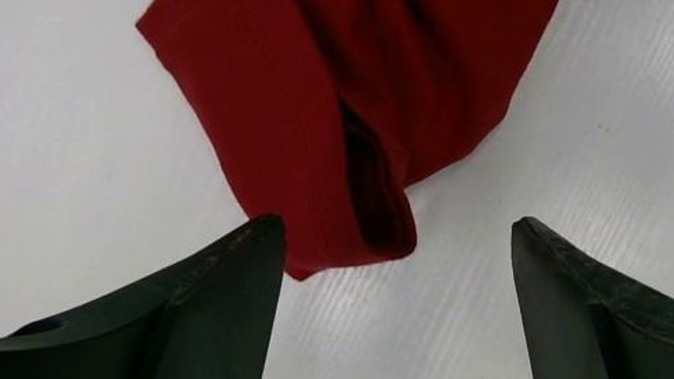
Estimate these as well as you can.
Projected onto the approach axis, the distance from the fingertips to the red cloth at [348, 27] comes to 7.1 cm.
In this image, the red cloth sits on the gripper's left.
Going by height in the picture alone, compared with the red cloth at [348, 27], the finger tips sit lower.
